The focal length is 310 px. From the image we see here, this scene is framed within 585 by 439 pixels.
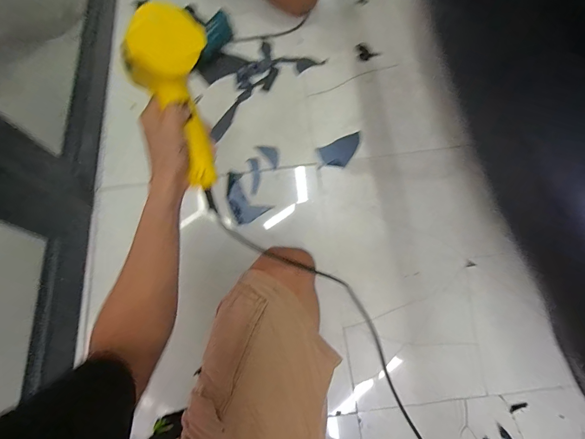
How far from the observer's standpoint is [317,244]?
0.779 m

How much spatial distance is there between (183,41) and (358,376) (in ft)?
2.281

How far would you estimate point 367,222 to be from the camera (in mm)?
787

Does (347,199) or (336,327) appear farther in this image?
(347,199)

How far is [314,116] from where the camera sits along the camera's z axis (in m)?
0.917

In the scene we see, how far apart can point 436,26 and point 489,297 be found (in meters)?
0.587

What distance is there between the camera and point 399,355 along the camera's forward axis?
69.9cm

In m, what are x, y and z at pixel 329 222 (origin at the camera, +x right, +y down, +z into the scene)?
(0.094, 0.006, 0.796)

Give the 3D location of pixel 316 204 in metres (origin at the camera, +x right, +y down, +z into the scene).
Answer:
(0.062, -0.038, 0.812)

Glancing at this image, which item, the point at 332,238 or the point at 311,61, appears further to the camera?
the point at 311,61

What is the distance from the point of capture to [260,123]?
0.910m

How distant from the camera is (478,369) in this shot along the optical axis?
674 mm

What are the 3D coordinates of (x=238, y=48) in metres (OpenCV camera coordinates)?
(-0.168, -0.534, 0.979)

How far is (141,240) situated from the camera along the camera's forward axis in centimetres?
36.5

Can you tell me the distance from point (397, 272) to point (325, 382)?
14.95 inches

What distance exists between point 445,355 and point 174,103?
71.4 cm

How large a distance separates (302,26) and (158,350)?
1012 mm

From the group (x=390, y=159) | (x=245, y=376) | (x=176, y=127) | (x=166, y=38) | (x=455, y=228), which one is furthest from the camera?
(x=390, y=159)

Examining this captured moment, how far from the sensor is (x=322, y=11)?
1.027 metres

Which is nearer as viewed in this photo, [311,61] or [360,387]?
[360,387]

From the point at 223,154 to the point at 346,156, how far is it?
13.62 inches

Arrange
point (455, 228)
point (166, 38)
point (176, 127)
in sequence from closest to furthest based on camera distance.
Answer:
point (166, 38) → point (176, 127) → point (455, 228)

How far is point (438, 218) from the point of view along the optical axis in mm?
768
